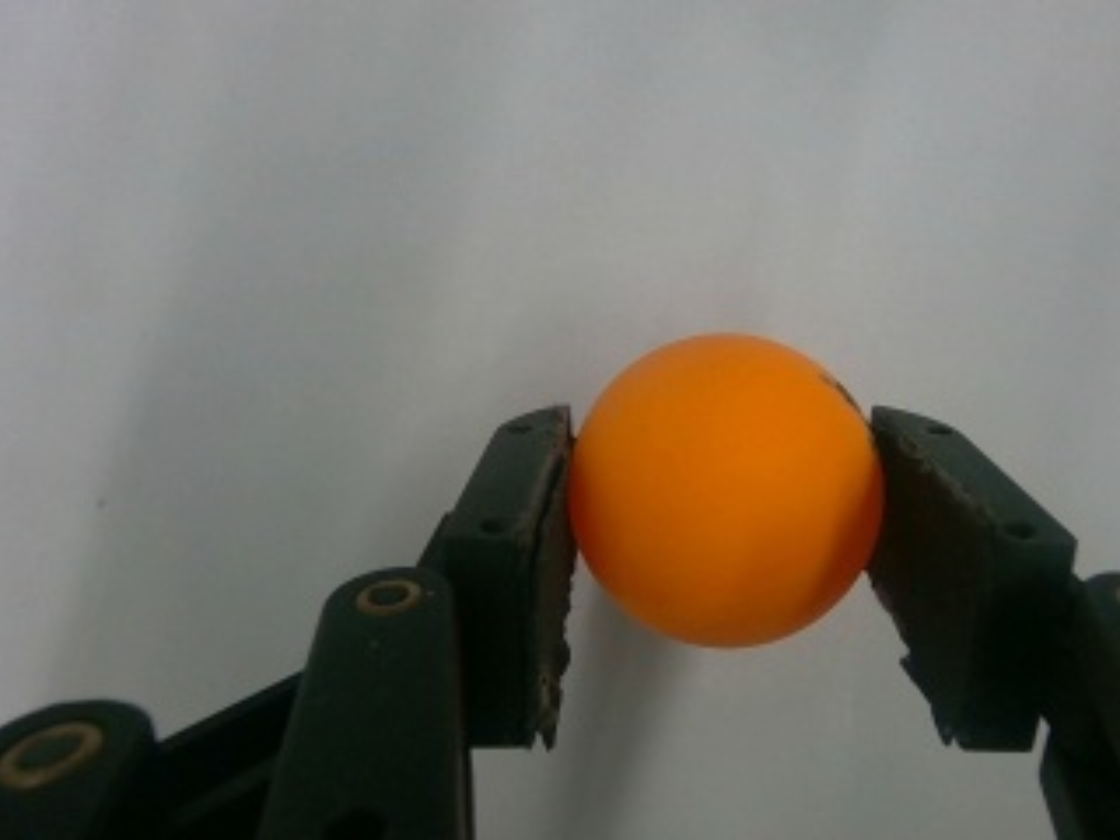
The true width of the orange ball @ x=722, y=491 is 34 mm.
